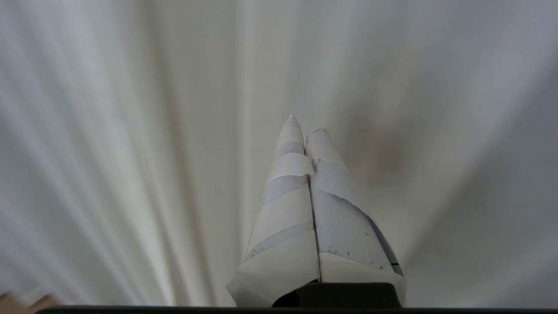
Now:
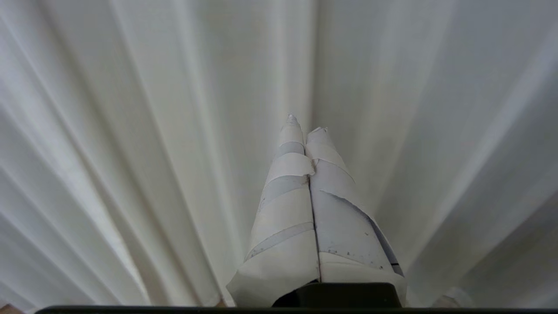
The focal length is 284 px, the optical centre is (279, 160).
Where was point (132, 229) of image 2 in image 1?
[185, 284]
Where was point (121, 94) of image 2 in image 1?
[216, 180]
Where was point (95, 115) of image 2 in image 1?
[186, 198]
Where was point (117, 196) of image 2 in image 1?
[182, 260]
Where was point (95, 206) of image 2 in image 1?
[161, 270]
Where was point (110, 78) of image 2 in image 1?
[211, 168]
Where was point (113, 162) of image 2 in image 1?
[188, 235]
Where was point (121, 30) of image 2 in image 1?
[238, 132]
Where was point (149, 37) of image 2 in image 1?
[263, 143]
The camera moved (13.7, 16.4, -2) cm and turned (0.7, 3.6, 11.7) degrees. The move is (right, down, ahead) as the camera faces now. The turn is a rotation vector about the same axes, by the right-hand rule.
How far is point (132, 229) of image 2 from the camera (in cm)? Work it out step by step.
In image 1: (185, 284)
Lens distortion: small
With the camera's turn undone = (185, 284) rotated by (-0.7, -3.6, -11.7) degrees = (193, 310)
Parallax in y = 310 - 229 = 81 px
Pixels from centre = 310 - 160 = 150 px
Depth = (focal length × move down - pixels from centre × move ahead) / parallax = (284 × 16.4 - 150 × (-2)) / 81 = (4657.6 - (-300)) / 81 = 4957.6 / 81 = 61.2 cm
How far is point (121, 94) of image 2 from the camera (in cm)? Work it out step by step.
In image 1: (216, 180)
Lens distortion: small
With the camera's turn undone = (216, 180) rotated by (-0.7, -3.6, -11.7) degrees = (203, 198)
Parallax in y = 198 - 94 = 104 px
Pixels from centre = 198 - 160 = 38 px
Depth = (focal length × move down - pixels from centre × move ahead) / parallax = (284 × 16.4 - 38 × (-2)) / 104 = (4657.6 - (-76)) / 104 = 4733.6 / 104 = 45.5 cm
